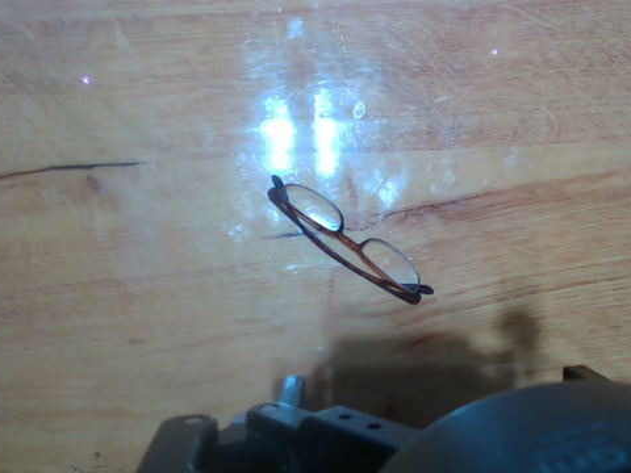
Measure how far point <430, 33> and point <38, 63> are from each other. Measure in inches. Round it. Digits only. 11
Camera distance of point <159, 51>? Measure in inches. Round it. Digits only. 17
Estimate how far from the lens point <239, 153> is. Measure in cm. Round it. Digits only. 43
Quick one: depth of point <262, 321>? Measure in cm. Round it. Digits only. 43
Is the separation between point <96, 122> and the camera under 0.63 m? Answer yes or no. Yes
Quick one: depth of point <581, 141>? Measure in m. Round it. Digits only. 0.42
